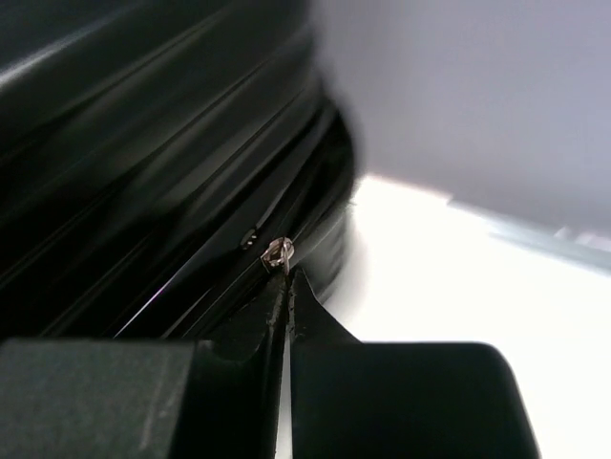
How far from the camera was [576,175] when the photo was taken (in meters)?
0.236

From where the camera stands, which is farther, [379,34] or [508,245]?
[508,245]

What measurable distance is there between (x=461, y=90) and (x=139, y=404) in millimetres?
240

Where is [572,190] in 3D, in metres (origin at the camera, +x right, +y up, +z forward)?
(0.178, 0.030, 0.247)

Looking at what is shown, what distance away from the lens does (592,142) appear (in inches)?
8.41

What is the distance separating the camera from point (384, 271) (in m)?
0.258

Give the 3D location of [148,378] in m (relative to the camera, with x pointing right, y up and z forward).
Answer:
(-0.013, -0.012, 0.031)

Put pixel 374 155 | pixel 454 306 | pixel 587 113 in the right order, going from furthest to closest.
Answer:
pixel 374 155, pixel 454 306, pixel 587 113

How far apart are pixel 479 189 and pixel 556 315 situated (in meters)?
0.101

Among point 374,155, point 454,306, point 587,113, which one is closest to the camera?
point 587,113

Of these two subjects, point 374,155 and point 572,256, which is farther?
point 374,155

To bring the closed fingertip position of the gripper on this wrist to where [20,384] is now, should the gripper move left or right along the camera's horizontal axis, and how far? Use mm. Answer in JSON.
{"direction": "left", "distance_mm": 18}

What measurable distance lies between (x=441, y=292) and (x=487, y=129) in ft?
0.355

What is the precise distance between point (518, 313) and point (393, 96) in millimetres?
161

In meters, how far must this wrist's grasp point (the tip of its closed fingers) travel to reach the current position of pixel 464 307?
0.144

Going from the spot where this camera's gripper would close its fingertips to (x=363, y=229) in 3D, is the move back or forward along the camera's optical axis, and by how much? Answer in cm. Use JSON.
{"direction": "forward", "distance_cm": 12.9}

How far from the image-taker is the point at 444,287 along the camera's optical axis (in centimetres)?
24.8

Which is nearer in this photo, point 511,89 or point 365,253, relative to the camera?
point 511,89

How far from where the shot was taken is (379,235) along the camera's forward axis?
0.274 metres

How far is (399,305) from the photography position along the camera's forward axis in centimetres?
24.4

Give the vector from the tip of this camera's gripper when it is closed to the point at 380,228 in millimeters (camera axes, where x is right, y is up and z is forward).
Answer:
(62, 22, 128)

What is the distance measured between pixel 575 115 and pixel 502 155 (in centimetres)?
4.8

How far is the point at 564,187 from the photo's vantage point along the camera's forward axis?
0.811ft

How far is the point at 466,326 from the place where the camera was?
0.763ft

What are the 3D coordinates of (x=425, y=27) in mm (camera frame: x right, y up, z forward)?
(64, 112, 199)

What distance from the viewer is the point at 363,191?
0.300m

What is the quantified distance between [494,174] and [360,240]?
0.105 m
